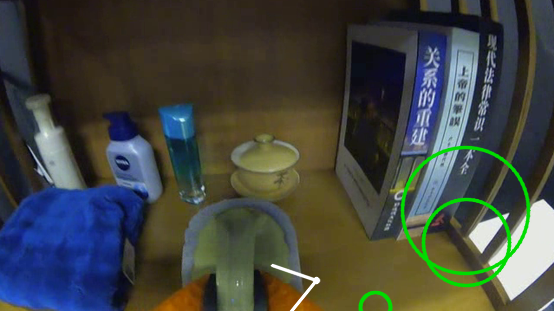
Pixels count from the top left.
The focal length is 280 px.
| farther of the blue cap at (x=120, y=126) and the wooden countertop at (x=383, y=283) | The blue cap |
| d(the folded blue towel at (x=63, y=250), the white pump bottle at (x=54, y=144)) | 17.8 cm |
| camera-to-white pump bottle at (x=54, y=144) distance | 28.6 cm |
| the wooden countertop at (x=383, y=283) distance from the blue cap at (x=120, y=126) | 35.6 cm |
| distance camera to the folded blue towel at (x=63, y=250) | 19.2 cm |
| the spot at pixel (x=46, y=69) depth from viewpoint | 30.4 cm |
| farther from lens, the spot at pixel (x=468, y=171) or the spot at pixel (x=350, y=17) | The spot at pixel (x=350, y=17) |
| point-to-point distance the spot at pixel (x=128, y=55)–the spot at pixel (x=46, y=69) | 14.5 cm |
